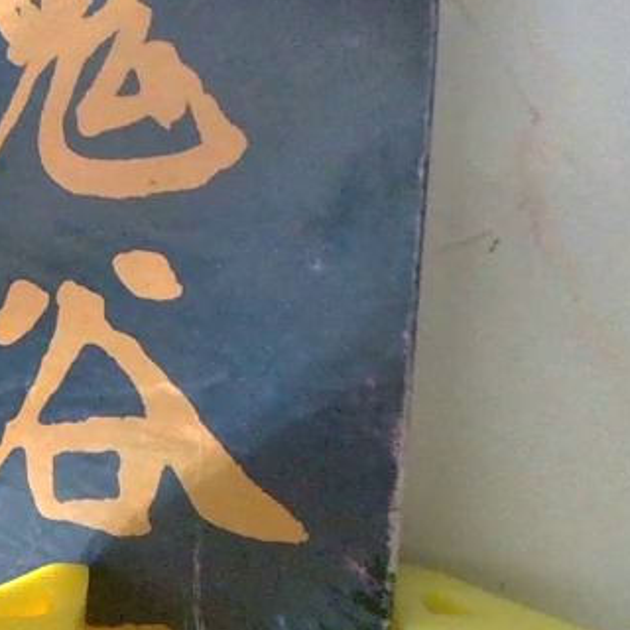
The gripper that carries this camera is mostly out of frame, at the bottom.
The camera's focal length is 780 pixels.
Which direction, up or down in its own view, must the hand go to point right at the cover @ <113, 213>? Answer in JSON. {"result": "up"}
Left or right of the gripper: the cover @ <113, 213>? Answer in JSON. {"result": "left"}
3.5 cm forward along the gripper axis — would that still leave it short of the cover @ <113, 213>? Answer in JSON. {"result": false}
